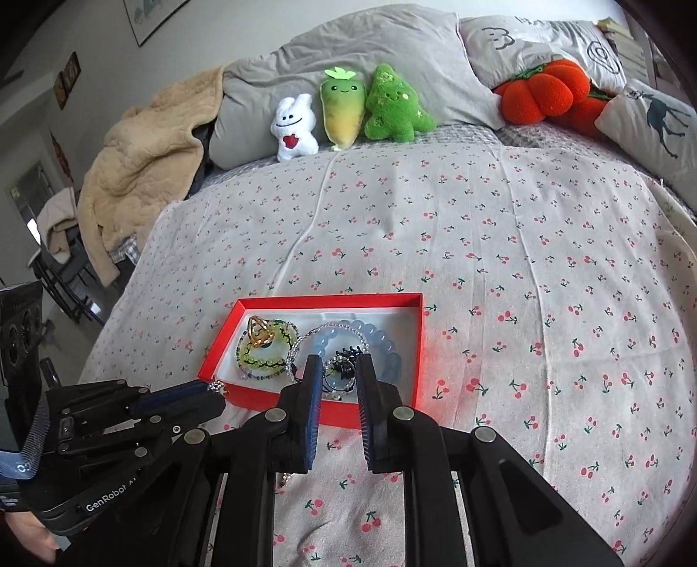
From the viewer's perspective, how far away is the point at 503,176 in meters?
0.32

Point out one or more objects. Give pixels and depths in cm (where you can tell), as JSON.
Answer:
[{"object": "orange pumpkin cushion", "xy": [536, 94]}, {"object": "beige blanket", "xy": [144, 162], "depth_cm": 70.8}, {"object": "bedsheet", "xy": [523, 262], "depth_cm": 24.5}]

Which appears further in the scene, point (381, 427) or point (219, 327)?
point (219, 327)

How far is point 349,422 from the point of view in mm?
183

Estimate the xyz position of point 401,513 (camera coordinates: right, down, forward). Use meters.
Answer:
(0.042, 0.150, 0.135)

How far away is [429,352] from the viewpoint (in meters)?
0.22

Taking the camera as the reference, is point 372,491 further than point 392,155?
No

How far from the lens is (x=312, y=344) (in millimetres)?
213

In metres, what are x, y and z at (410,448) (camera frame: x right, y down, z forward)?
(0.019, 0.043, 0.065)

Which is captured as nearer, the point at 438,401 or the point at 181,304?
the point at 438,401

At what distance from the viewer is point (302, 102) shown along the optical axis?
561 mm

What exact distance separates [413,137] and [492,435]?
63.1cm

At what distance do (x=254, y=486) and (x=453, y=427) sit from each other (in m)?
0.16

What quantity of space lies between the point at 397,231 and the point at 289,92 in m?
0.61

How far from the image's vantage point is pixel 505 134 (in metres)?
0.51

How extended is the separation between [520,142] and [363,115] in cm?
38.7

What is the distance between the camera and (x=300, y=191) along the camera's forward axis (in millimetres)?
448

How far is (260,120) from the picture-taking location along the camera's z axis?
64.5cm
